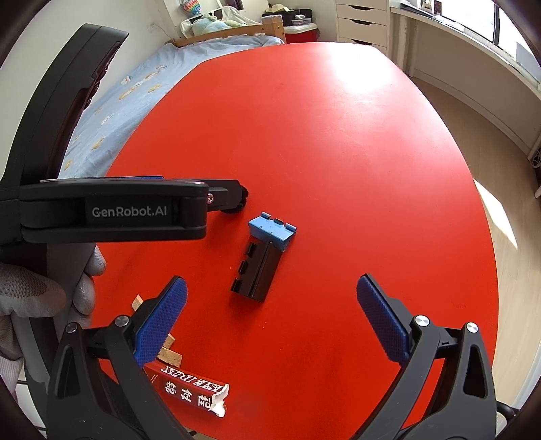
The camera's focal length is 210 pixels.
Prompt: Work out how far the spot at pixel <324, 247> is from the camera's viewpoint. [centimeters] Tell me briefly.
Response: The spot at pixel <324, 247> lies at roughly 15 centimeters from the camera.

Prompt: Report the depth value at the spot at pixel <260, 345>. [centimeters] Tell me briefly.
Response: The spot at pixel <260, 345> sits 13 centimeters from the camera.

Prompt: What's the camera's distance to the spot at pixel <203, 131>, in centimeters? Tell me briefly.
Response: The spot at pixel <203, 131> sits 26 centimeters from the camera.

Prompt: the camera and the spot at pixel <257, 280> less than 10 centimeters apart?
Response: No.

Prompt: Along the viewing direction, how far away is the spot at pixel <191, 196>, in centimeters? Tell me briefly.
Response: From where the picture was taken, the spot at pixel <191, 196> is about 8 centimeters away.

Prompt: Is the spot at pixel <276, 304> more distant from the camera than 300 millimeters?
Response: No.

